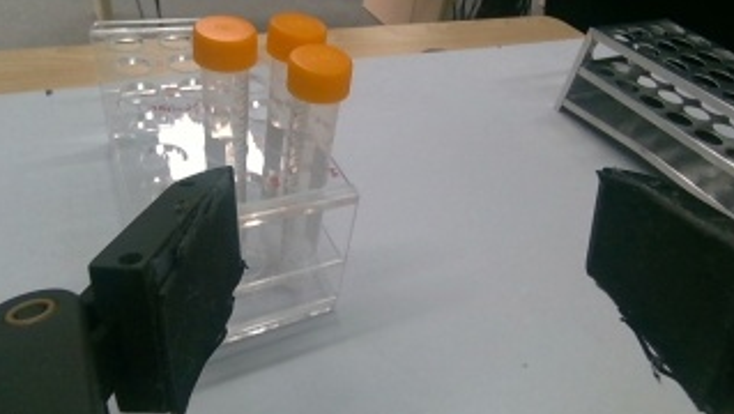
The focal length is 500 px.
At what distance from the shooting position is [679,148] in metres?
0.355

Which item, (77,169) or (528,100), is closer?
(77,169)

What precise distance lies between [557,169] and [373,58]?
0.182 meters

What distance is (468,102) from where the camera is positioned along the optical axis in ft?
1.328

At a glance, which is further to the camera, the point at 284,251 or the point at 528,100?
the point at 528,100

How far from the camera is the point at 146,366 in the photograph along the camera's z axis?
0.223 ft

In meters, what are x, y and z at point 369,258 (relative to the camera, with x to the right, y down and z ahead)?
(0.001, 0.027, 0.262)

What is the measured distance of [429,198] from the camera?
306mm

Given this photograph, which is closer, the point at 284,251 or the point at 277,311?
the point at 284,251

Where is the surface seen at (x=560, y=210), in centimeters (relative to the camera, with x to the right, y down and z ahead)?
(12.4, 0.2, 32.2)

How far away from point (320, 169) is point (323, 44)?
4.5cm

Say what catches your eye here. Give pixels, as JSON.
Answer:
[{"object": "clear plastic tube rack", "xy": [268, 226]}]

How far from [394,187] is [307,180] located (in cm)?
12.8

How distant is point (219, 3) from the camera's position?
207.7cm

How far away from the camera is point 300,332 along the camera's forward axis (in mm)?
223

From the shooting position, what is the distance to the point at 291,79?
0.158 metres

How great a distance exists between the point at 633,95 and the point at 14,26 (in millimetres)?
1972

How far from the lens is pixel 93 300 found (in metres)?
0.067
